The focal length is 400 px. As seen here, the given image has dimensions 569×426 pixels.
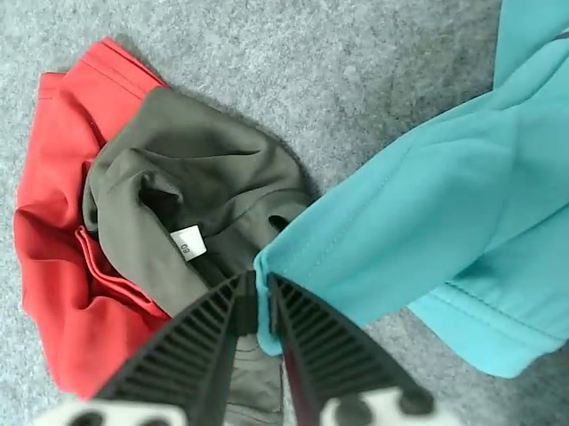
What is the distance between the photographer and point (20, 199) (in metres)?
0.30

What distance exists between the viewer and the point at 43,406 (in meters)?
0.33

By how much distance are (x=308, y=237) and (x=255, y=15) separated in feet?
0.52

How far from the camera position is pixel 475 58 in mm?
195

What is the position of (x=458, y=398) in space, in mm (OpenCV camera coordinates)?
(87, 92, 200)

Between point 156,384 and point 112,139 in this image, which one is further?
point 112,139

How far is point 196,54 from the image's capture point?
0.26m

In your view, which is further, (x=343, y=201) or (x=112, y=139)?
(x=112, y=139)

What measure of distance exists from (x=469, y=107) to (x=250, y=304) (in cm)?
12.8

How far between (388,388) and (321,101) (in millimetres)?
176

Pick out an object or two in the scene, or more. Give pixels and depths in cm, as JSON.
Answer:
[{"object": "red shirt", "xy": [53, 222], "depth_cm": 26.8}, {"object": "olive shirt", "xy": [195, 178], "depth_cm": 22.5}]

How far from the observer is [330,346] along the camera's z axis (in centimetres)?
9.5

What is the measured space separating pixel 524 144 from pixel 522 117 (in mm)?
11

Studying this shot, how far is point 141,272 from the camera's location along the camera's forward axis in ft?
0.63

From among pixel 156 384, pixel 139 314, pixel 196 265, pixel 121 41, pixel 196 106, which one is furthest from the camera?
pixel 121 41

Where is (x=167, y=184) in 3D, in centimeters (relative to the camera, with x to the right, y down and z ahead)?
(-5.4, -1.4, 18.7)

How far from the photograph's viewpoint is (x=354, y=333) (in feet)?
0.32

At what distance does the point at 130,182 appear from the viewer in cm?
18.2
